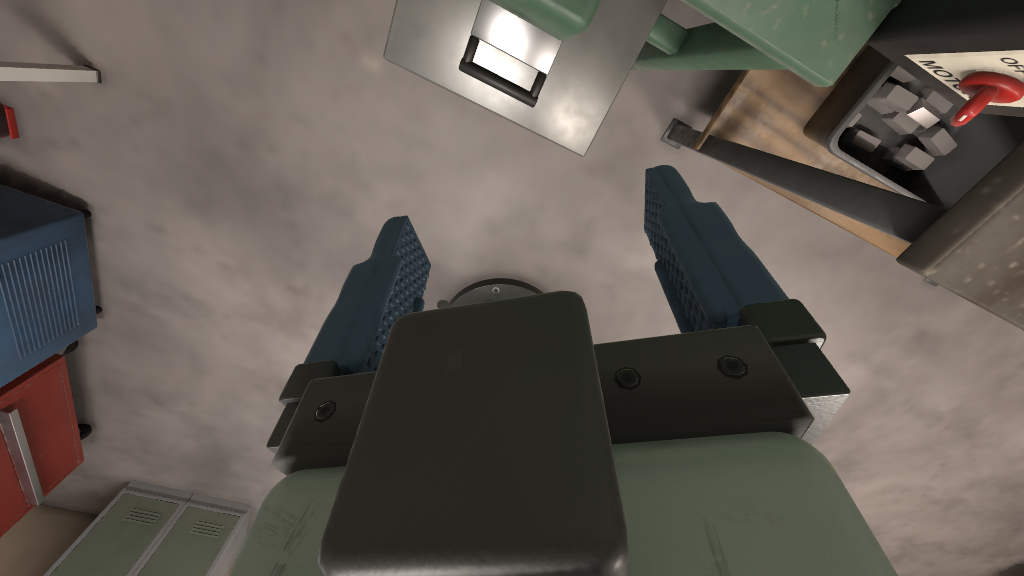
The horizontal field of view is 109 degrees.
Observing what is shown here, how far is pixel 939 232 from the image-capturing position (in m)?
0.410

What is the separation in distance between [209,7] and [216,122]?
0.291 m

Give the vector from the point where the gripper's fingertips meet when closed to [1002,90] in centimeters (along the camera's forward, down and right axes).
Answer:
(10.5, -11.1, 33.8)

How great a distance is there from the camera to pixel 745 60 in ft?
1.281

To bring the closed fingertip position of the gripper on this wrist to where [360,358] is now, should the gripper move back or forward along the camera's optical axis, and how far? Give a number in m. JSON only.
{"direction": "back", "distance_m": 0.054}

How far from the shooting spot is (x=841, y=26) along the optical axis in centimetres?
29.4

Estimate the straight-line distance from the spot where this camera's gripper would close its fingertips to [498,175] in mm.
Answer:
1093

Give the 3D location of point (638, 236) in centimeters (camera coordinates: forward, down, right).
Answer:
(130.7, -18.1, 44.5)

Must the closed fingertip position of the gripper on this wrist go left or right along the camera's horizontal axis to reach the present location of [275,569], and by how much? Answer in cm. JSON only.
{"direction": "left", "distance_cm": 4.2}

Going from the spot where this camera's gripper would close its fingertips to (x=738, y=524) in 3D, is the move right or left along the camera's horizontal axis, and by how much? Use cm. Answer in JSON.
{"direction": "right", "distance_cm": 2.3}

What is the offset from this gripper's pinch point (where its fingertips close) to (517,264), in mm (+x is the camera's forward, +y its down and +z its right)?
(1202, -58, 14)

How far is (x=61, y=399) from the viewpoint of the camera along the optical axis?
1.451 metres

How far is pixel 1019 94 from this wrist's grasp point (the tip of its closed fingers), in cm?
37.8

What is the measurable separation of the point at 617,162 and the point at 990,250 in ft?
2.886

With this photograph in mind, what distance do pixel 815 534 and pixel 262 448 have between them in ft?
7.740

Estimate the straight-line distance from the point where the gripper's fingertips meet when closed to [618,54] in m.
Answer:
0.480

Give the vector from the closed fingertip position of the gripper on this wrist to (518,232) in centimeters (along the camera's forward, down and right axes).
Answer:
(113.9, -16.6, 1.6)

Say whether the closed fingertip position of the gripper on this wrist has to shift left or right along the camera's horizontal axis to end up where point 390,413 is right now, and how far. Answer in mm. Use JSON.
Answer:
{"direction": "left", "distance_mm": 22}

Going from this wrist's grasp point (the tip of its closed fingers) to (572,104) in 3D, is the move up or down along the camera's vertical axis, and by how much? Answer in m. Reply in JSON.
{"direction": "up", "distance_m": 0.239}

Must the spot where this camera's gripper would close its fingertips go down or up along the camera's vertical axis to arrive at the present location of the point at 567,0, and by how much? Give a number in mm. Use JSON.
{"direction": "up", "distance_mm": 167}
